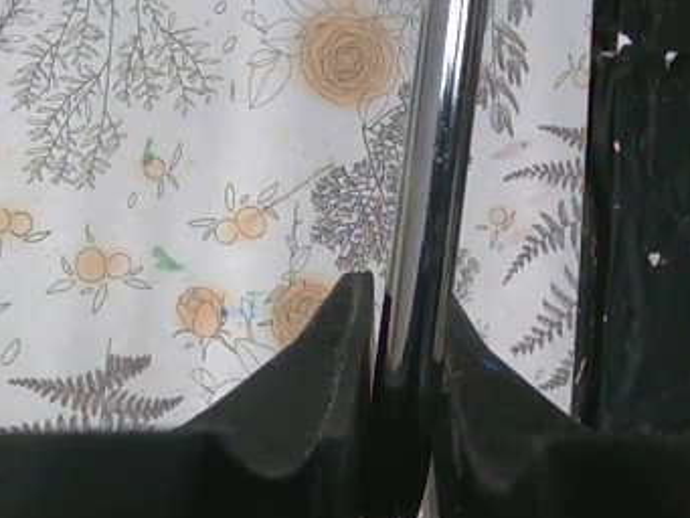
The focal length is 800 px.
How far away does the point at x=539, y=342 sit from the point where this was shot? (in m)

Roughly 0.330 metres

Could you tell me how far apart the point at x=539, y=342 and the point at x=59, y=112 really are? (in m)

Roughly 0.210 metres

distance the point at x=5, y=268 and the point at x=227, y=112
(in m)

Roughly 0.099 metres

